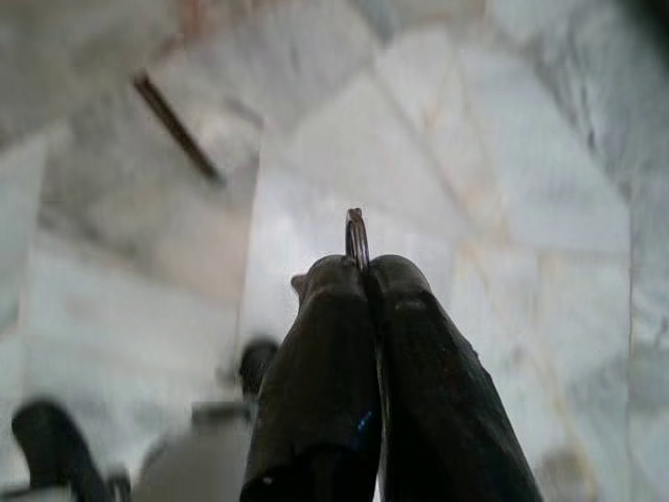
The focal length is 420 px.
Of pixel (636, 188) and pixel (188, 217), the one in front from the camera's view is pixel (188, 217).
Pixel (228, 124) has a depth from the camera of 65.9 centimeters.
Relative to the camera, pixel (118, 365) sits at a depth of 61.6 centimeters.
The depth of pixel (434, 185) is 69.5 centimeters.
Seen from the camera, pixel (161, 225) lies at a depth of 63.7 centimeters.
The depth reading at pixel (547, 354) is 70.0 centimeters.
